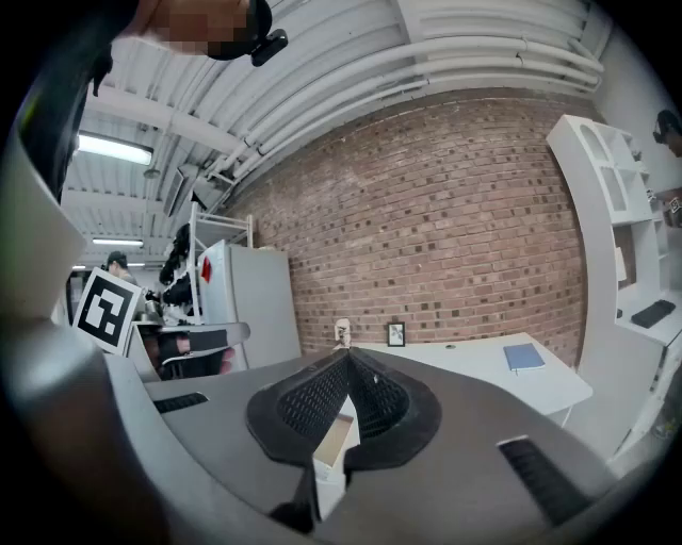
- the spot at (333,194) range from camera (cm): 114
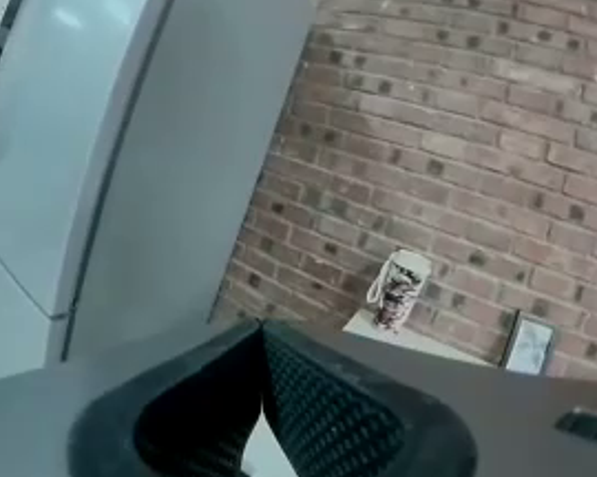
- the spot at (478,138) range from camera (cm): 74
